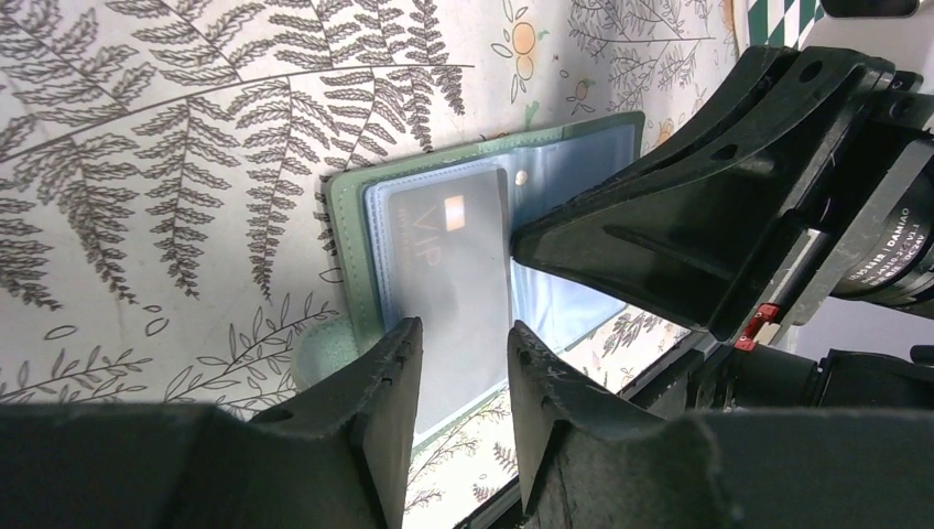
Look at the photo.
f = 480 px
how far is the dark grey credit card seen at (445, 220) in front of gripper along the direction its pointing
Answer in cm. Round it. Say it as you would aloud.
four centimetres
